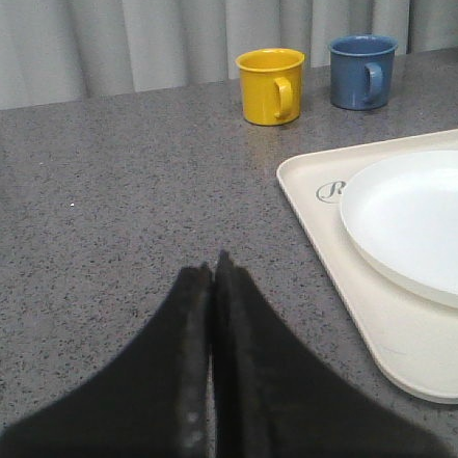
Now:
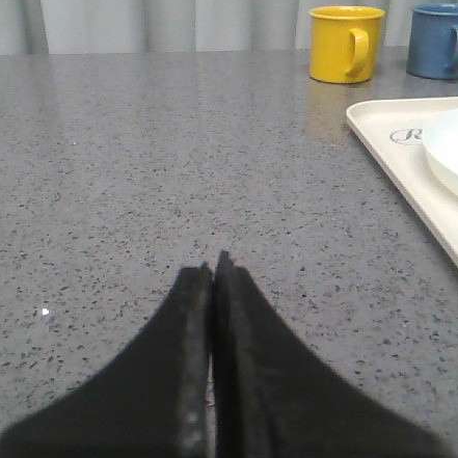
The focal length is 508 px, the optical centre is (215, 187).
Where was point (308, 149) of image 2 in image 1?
[246, 217]
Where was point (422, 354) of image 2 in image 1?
hidden
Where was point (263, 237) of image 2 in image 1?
hidden
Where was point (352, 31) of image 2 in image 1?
[276, 81]
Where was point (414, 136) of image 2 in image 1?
[337, 191]
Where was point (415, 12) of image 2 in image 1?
[333, 52]
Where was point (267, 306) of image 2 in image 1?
on the gripper
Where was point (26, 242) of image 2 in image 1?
[3, 368]
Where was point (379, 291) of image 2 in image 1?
hidden
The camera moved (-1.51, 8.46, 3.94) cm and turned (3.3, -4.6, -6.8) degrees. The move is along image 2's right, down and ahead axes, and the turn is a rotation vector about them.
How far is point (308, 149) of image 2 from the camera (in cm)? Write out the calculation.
Match in image 1: (246, 217)
Lens distortion: small
With the camera's turn undone = (246, 217) rotated by (-3.3, 4.6, 6.8) degrees = (282, 253)
Disparity in y = 253 - 149 = 104 px
Pixels from centre = 253 - 187 = 66 px
Depth = (focal length * move down - pixels from centre * move ahead) / disparity = (508 * 8.46 - 66 * 3.94) / 104 = (4297.68 - 260.04) / 104 = 4037.64 / 104 = 38.8 cm
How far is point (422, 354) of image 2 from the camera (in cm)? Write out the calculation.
Match in image 1: hidden, so can't triangulate
Estimated depth: about 20.1 cm
